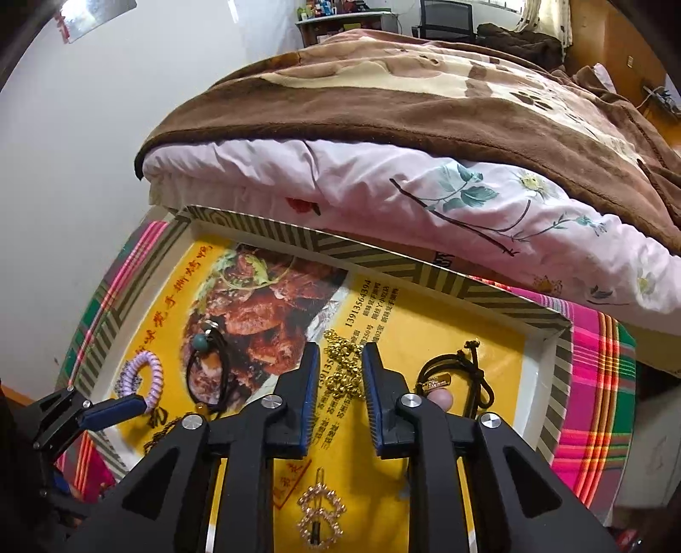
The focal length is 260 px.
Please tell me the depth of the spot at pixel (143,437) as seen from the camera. 13.9 cm
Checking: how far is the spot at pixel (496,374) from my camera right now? 13.3 cm
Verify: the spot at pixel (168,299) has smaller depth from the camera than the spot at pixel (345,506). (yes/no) no
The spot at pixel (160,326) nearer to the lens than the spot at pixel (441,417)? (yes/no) no
